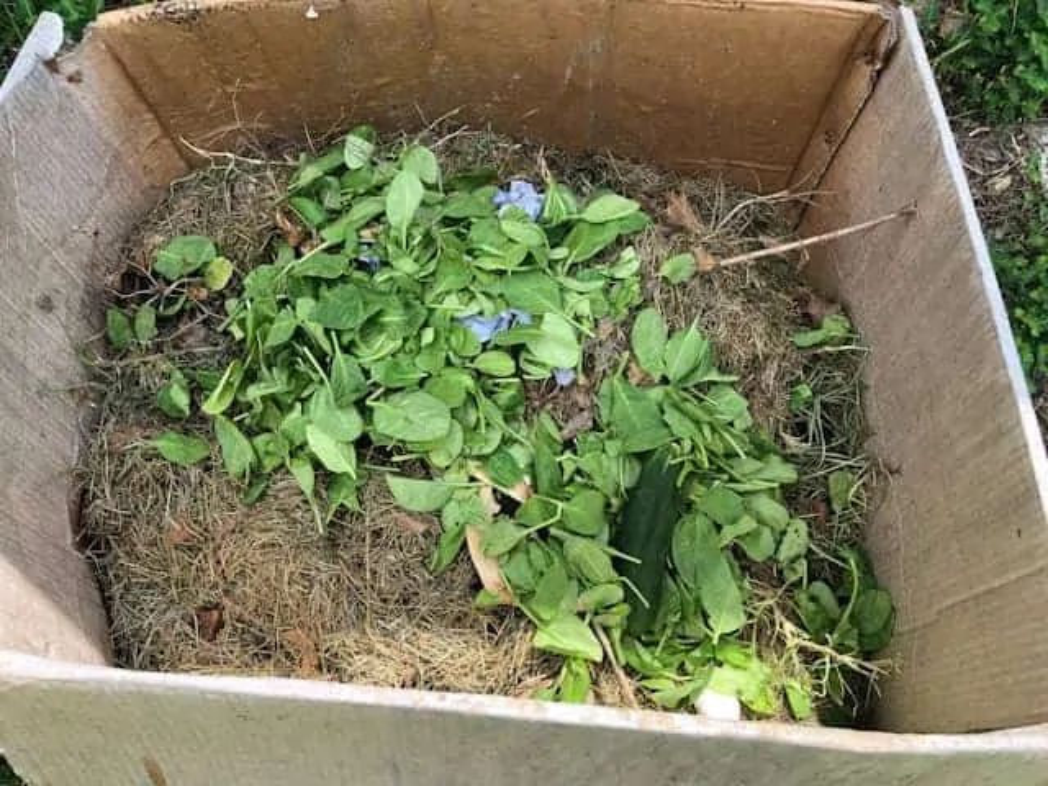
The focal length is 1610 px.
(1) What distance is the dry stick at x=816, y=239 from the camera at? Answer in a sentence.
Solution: The camera is 1201 mm from the dry stick at x=816, y=239.
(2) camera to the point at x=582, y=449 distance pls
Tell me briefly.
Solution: 1135 mm or so.
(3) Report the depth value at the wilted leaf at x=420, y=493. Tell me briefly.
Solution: 1117 mm.
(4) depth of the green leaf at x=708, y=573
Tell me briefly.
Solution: 1105 mm or so.
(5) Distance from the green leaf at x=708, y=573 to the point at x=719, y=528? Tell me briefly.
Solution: approx 38 mm
